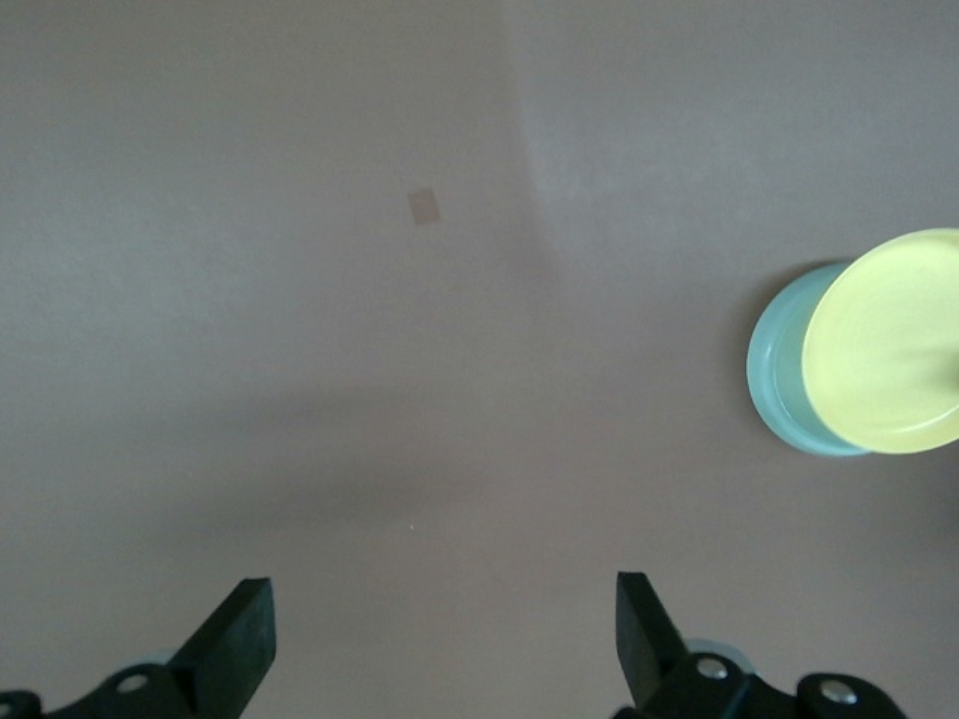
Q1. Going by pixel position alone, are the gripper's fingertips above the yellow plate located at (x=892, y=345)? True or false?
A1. false

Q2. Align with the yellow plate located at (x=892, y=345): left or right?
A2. right

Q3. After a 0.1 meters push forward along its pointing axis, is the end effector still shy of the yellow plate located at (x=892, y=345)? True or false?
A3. true

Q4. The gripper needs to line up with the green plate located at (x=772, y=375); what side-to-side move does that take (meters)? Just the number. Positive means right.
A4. +0.266

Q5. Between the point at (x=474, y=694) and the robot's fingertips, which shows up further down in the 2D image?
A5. the point at (x=474, y=694)

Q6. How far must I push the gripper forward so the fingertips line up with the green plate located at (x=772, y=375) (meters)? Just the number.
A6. 0.353

